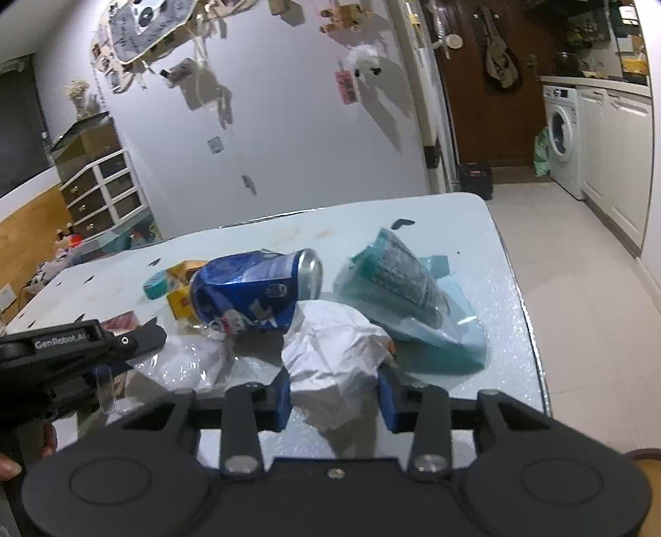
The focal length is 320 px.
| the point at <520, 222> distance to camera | 1770 millimeters |
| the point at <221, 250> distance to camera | 450 millimeters |
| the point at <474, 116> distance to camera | 2414 millimeters |
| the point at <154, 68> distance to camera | 897 millimeters |
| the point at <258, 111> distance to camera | 926 millimeters |
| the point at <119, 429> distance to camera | 57 millimeters |
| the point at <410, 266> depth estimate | 184 millimeters |
